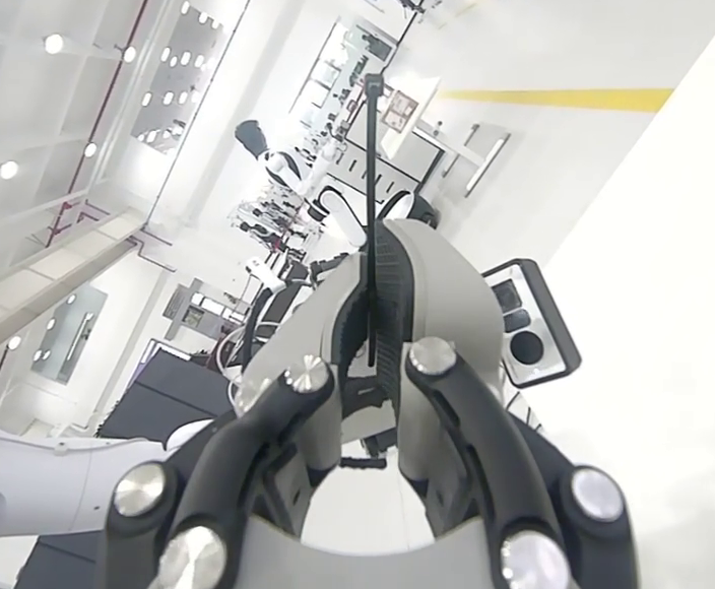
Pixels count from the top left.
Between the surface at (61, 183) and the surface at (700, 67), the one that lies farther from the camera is the surface at (61, 183).
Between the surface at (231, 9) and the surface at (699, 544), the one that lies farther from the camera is the surface at (231, 9).
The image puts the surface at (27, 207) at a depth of 645 centimeters.
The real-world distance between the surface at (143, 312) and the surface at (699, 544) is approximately 732 centimeters.
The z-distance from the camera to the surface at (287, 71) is 694 centimeters.
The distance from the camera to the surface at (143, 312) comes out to 684 centimeters.
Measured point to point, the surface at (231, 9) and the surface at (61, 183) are 373 centimeters apart.
